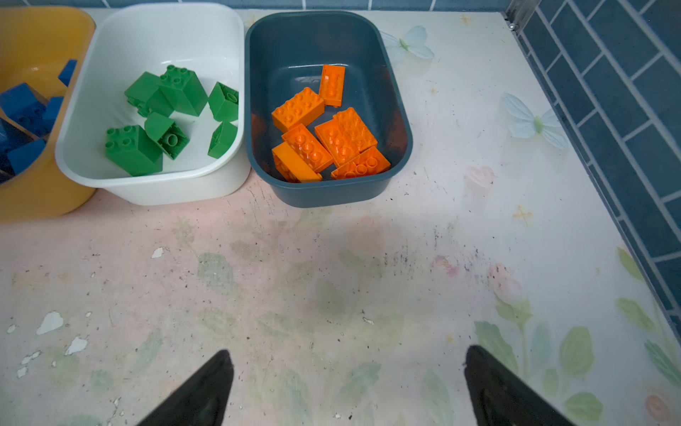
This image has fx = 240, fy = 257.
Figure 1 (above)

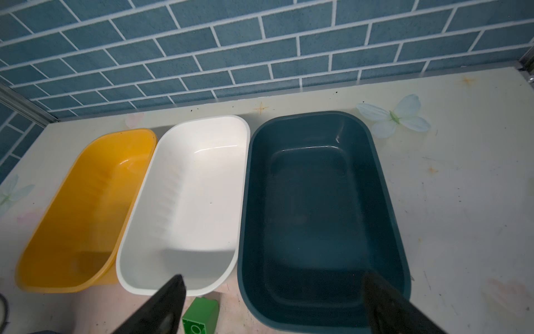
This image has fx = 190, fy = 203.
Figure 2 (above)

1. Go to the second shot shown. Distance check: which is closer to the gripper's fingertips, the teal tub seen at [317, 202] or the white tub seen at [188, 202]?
The teal tub.
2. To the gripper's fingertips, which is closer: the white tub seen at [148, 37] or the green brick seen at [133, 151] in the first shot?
The green brick.
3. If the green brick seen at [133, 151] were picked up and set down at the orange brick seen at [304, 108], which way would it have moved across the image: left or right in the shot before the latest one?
Right.
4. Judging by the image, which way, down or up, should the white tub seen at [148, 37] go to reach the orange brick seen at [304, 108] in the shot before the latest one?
Down.
